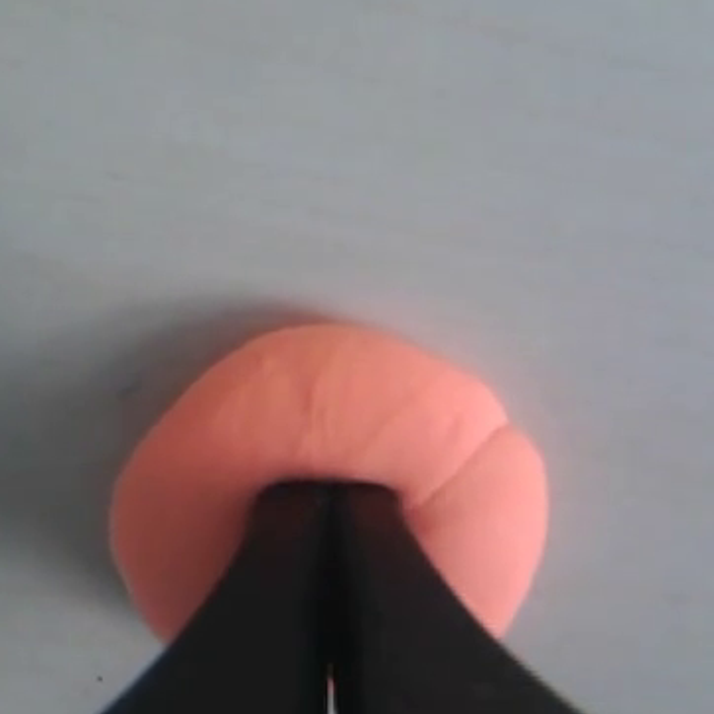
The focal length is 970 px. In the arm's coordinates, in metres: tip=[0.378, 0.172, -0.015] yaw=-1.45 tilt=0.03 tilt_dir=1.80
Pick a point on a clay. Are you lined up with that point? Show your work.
Clay: at (344, 423)
Spot straight below the gripper: (333, 520)
Offset right in the picture ≈ 0.001 m
Offset up in the picture ≈ 0.019 m
Picture right, in the arm's axes = (cos(yaw), sin(yaw)) = (cos(-1.45), sin(-1.45)) = (0.121, -0.993)
Picture up, in the arm's axes = (-sin(yaw), cos(yaw)) = (0.993, 0.121)
Move = offset right × picture right + offset up × picture up = 0.001 × (0.121, -0.993) + 0.019 × (0.993, 0.121) = (0.019, 0.001) m
New position = tip + move = (0.378, 0.172) + (0.019, 0.001) = (0.397, 0.173) m
Distance to move = √(0.019² + 0.001²) = 0.019 m
Lined up (within 0.02 m)? 0.019 < 0.02, so yes
